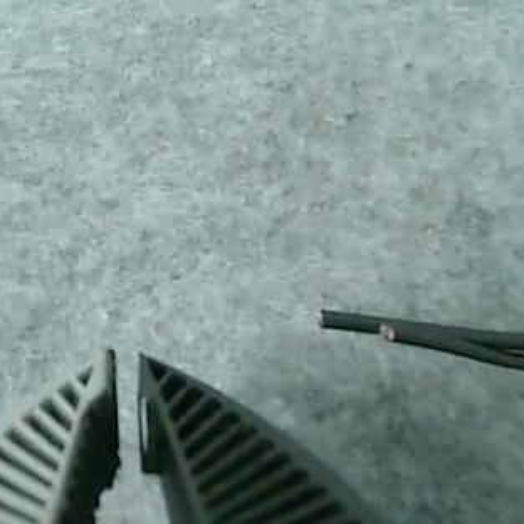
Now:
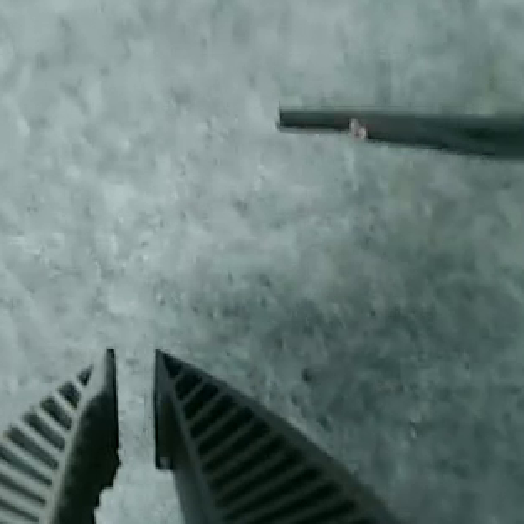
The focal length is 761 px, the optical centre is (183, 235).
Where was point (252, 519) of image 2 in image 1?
on the gripper
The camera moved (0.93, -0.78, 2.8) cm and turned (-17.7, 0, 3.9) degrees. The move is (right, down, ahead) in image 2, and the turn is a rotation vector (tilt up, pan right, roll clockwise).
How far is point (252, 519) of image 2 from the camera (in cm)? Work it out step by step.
In image 1: it moves with the camera, so can't triangulate
Estimated depth ~ 8.5 cm
